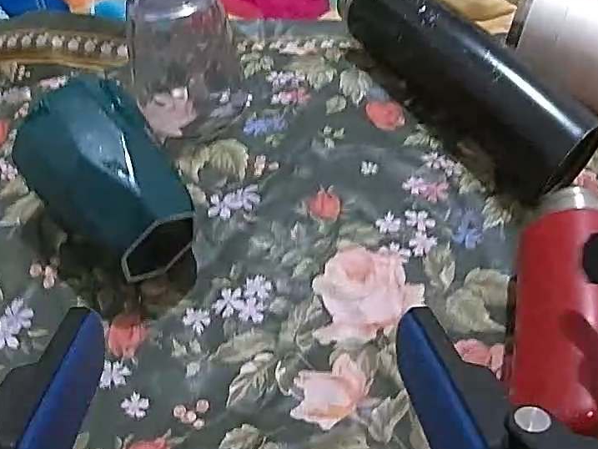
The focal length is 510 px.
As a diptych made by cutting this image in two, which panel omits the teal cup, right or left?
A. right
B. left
A
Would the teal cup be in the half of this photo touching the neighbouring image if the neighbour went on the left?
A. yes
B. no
A
